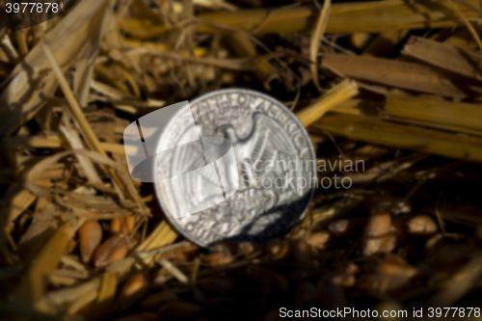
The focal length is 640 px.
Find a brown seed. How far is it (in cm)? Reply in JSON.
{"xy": [90, 239], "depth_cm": 9.4}
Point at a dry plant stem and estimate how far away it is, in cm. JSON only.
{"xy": [80, 115], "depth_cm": 8.8}
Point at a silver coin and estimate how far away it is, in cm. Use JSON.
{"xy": [256, 168], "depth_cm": 10.2}
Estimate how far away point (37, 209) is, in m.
0.093
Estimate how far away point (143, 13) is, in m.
0.122
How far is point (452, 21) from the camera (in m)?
0.104
